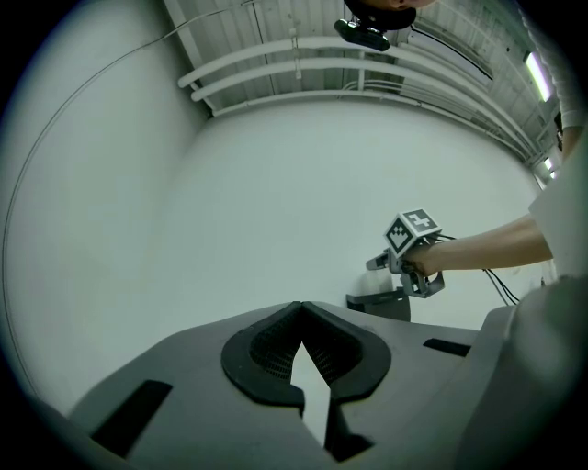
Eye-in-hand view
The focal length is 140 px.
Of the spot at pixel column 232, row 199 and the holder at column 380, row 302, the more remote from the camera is the spot at pixel column 232, row 199.
